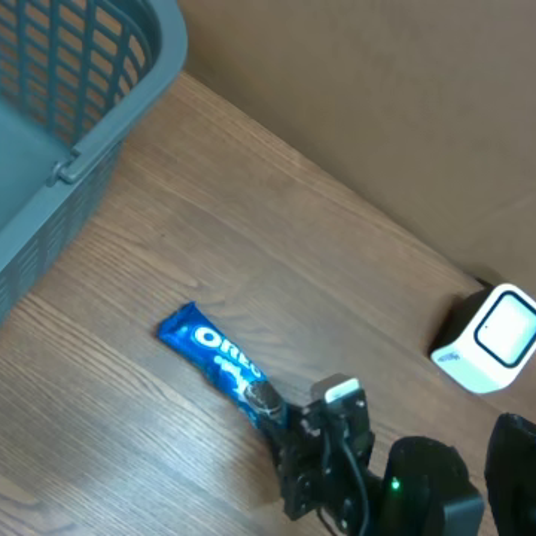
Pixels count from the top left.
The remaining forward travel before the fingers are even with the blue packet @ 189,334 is 37.5 cm.
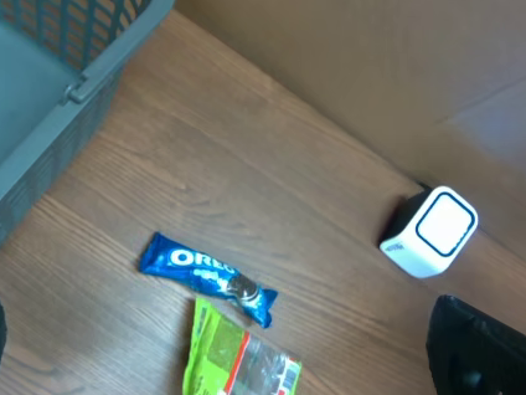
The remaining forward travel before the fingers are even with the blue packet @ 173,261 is 34.4 cm.
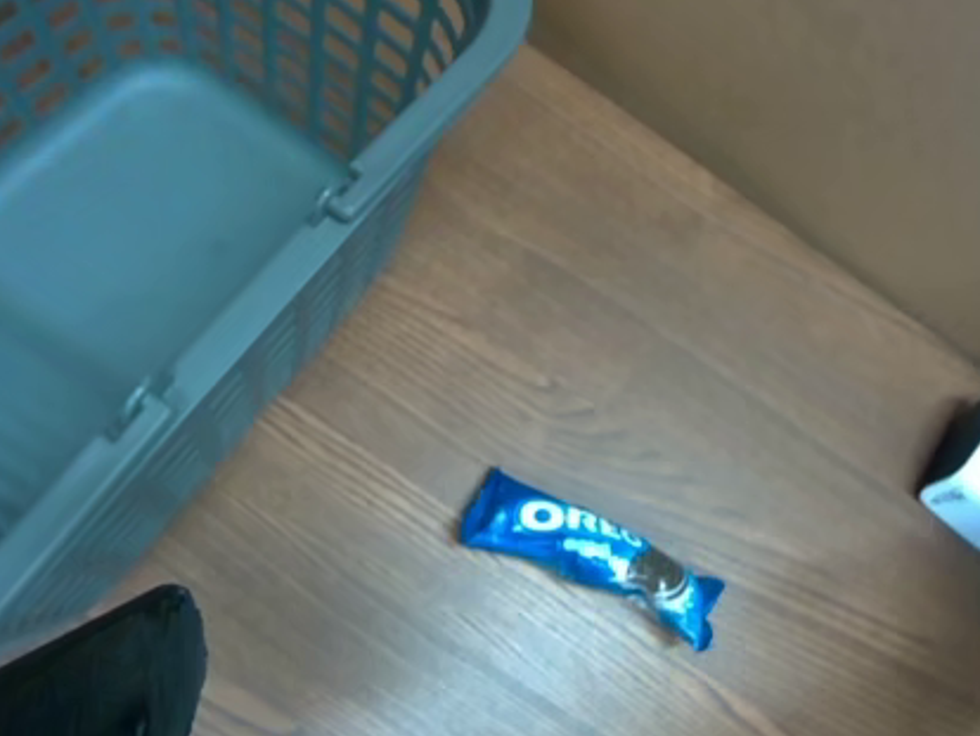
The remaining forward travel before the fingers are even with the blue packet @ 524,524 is 34.4 cm.
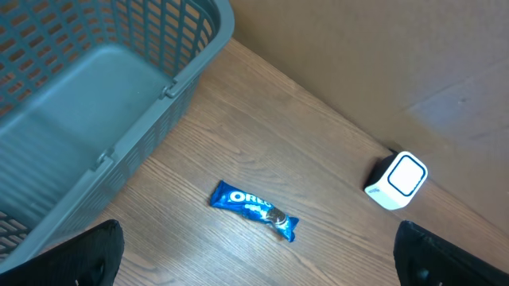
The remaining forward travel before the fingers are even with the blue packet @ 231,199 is 34.4 cm.
